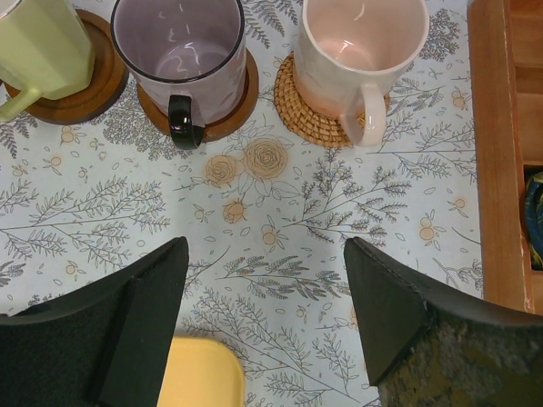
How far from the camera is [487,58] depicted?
0.318 m

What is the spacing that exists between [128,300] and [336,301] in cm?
23.9

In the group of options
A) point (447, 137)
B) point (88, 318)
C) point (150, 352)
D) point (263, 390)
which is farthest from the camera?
point (447, 137)

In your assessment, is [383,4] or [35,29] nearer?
[35,29]

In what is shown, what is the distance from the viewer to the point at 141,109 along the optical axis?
0.321 meters

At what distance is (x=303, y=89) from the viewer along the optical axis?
29.7cm

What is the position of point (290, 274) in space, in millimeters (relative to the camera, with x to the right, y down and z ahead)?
(16, 61, 303)

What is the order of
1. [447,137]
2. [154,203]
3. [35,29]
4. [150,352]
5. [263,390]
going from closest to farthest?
[150,352]
[35,29]
[263,390]
[154,203]
[447,137]

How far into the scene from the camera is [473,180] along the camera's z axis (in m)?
0.323

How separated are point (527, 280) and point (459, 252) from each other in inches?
2.25

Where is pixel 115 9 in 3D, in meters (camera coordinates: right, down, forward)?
(-0.103, -0.129, 0.232)

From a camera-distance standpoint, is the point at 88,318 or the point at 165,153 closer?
the point at 88,318

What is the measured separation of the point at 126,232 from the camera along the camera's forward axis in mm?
303

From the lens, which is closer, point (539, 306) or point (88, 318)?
point (88, 318)

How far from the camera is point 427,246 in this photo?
1.022 feet

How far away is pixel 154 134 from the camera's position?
318mm

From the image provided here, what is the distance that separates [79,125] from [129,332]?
28.6 cm

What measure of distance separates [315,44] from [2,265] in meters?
0.306

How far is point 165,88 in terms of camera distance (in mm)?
232

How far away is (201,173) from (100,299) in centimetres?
23.9

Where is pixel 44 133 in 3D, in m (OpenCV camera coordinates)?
(-0.204, -0.063, 0.314)

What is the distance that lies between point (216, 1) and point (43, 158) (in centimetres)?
20.2

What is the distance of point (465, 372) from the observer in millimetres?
60
